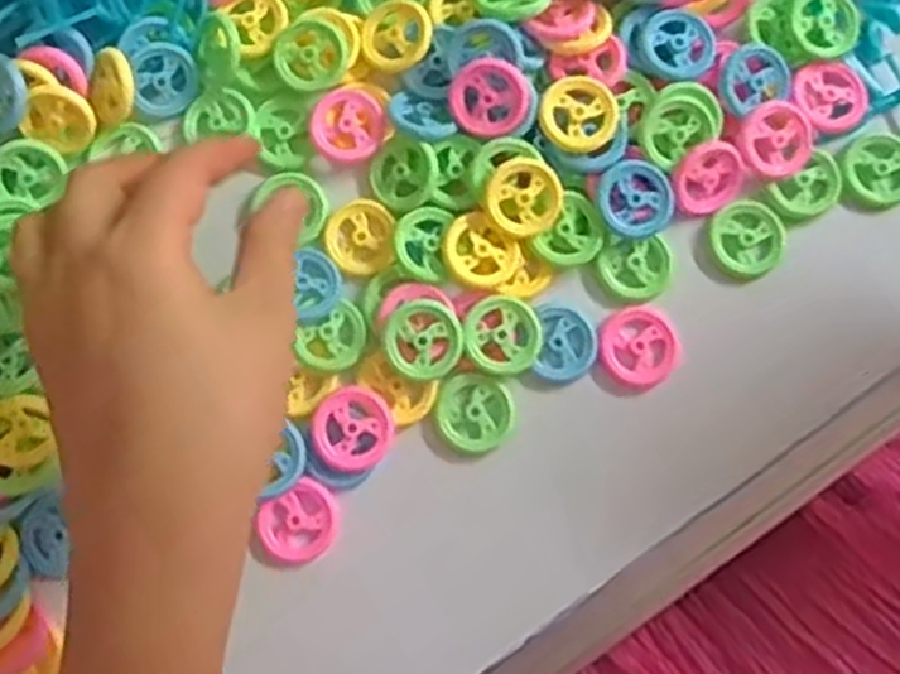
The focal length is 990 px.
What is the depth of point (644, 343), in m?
0.37
